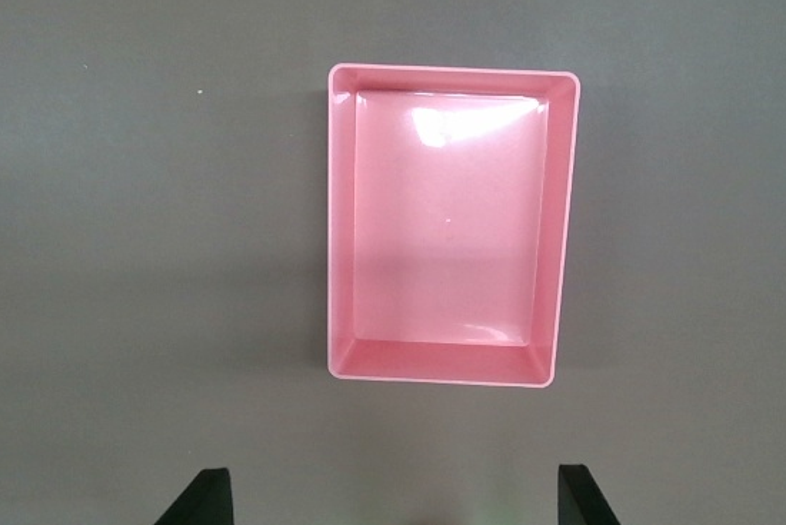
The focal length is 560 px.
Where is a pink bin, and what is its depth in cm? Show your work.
Location: (452, 160)
Edge pixels: (442, 381), (455, 69)
Size in pixels = √((455 − 442)² + (381 − 69)²) = 312 px
Physical size ≈ 32.6 cm
Depth = focal length × physical size / size in pixels = 560 × 32.6 / 312 = 58.5 cm
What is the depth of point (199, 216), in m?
0.659
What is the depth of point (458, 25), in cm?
60.6
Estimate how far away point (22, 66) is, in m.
0.627
